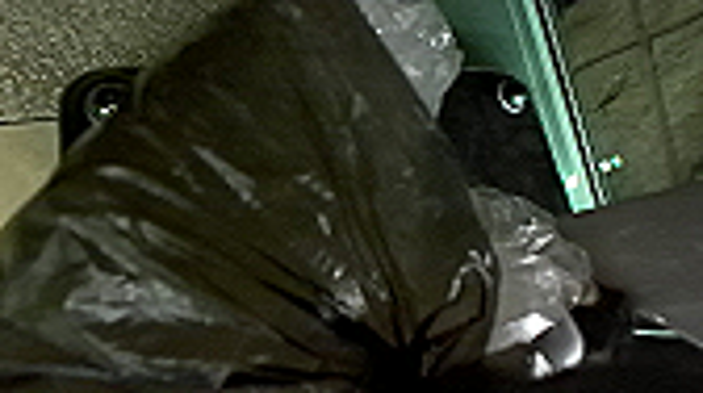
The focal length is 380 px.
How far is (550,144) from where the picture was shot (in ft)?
2.055

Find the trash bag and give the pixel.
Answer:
(261,198)

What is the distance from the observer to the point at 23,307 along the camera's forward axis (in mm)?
116

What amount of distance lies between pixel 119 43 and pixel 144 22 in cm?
5.8

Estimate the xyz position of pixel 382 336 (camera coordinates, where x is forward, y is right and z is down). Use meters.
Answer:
(0.120, 0.010, 0.044)

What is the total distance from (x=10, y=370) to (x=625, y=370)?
0.556 feet

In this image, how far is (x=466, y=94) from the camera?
56.1 centimetres

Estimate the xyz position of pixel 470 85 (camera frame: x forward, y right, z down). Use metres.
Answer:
(0.566, 0.178, -0.165)

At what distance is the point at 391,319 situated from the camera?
0.397ft

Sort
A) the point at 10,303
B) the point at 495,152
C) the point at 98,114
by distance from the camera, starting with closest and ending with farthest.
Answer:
1. the point at 10,303
2. the point at 98,114
3. the point at 495,152

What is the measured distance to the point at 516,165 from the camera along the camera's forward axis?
22.34 inches

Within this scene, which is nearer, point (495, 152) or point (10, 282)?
point (10, 282)

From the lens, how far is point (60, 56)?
2.009ft

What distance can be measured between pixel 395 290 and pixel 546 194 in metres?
0.533

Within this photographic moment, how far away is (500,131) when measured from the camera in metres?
0.568

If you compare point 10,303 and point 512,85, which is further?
point 512,85

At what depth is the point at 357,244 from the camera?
12.3cm

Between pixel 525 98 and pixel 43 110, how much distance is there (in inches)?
29.51
